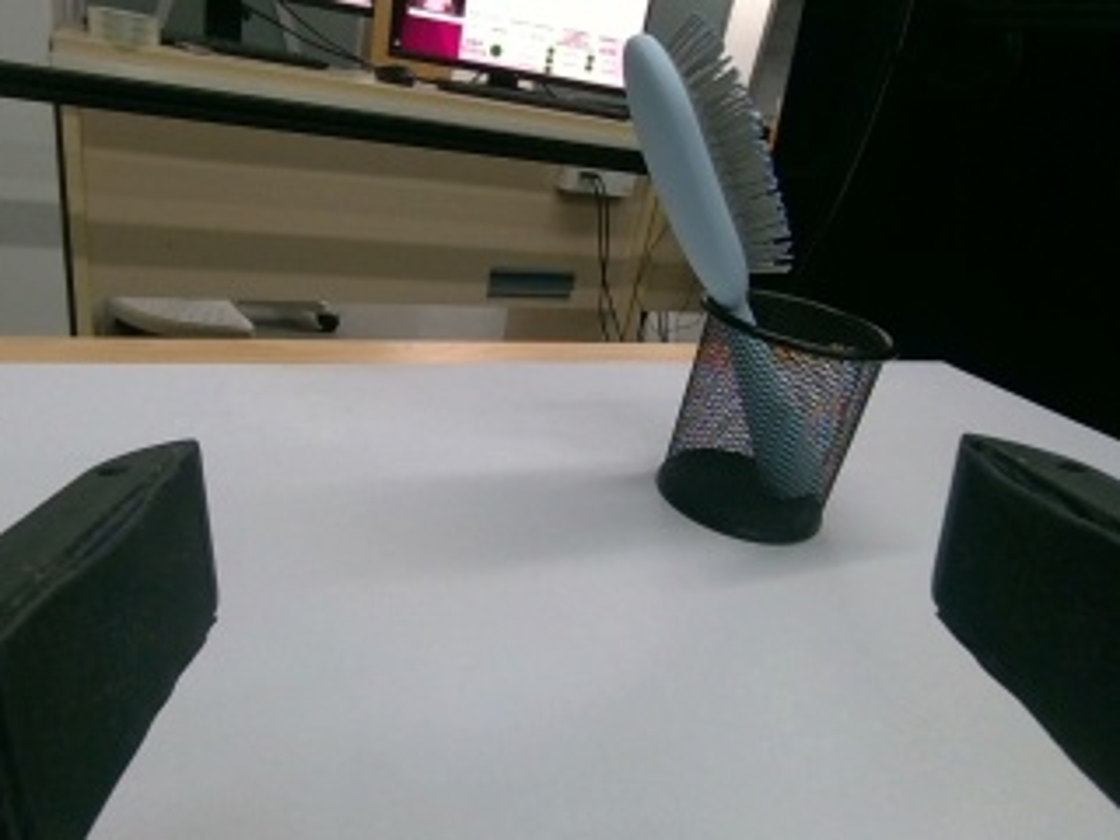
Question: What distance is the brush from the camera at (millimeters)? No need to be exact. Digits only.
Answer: 291

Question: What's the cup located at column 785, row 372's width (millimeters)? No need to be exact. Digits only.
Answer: 76

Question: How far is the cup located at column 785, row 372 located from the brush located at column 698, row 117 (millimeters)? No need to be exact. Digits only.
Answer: 110

